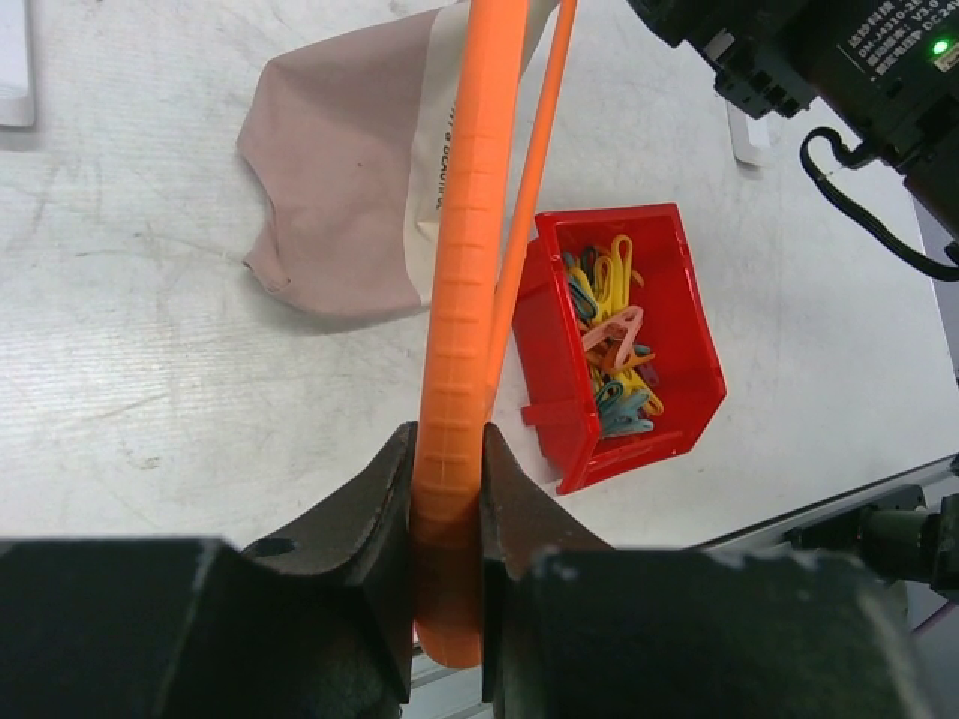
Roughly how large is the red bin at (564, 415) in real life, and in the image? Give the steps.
Physical size ≈ 18.5 cm
Edge pixels: (574, 211), (641, 465)
Size in the image = sqrt((641 - 574)^2 + (465 - 211)^2) = 263 px
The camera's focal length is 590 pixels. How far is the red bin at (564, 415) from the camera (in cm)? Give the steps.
Distance from the camera = focal length * physical size / size in the image = 590 * 18.5 / 263 = 41.5 cm
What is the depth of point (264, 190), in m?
0.372
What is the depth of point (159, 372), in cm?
33.1
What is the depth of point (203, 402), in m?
0.338
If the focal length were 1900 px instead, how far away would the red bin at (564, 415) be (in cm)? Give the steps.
Distance from the camera = focal length * physical size / size in the image = 1900 * 18.5 / 263 = 133.7 cm
